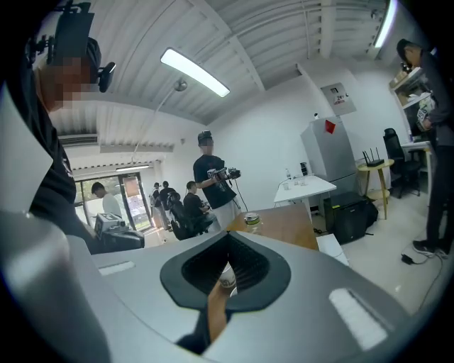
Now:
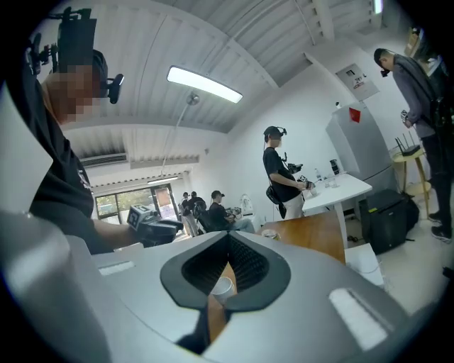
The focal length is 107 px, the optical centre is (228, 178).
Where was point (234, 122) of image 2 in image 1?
[216, 115]
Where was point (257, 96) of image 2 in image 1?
[242, 94]
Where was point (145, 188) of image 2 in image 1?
[113, 176]
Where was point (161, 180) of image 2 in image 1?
[130, 168]
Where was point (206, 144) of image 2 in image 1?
[183, 134]
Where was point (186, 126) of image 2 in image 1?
[167, 112]
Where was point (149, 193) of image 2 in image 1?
[116, 182]
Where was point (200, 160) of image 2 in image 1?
[174, 150]
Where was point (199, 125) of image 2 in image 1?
[180, 113]
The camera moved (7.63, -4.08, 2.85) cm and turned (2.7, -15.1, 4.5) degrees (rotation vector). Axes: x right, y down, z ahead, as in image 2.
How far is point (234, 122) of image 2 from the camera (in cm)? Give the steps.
Same point in image 1: (216, 115)
Lens distortion: too large to triangulate
Depth by eye ≈ 263.1 cm
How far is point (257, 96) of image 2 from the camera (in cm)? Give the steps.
Same point in image 1: (242, 94)
Lens distortion: too large to triangulate
Depth by eye ≈ 203.6 cm
